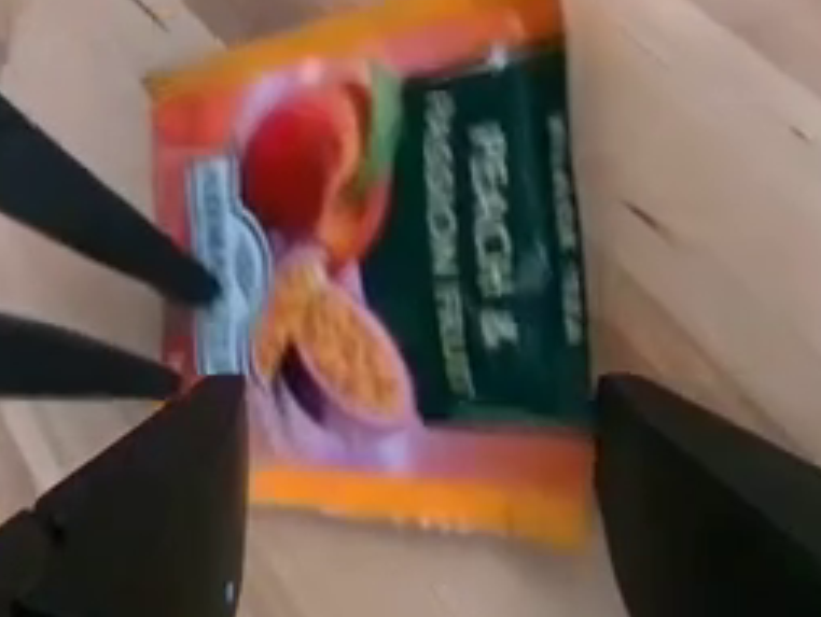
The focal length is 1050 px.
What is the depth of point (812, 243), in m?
0.095
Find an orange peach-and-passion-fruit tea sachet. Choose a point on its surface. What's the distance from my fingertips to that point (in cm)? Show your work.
Where the fingertips would meet: at (439, 413), depth ≈ 10.9 cm
Orange peach-and-passion-fruit tea sachet: at (366, 198), depth ≈ 13.1 cm
Forward = object depth - fingertip depth = 13.1 - 10.9 = 2.2 cm
Right of the fingertips ≈ -0.7 cm
Down from the fingertips ≈ -2.3 cm
Distance = √(forward² + right² + down²) = √(2.2² + (-0.7)² + (-2.3)²) = 3.3 cm
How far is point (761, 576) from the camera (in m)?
0.073
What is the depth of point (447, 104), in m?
0.123
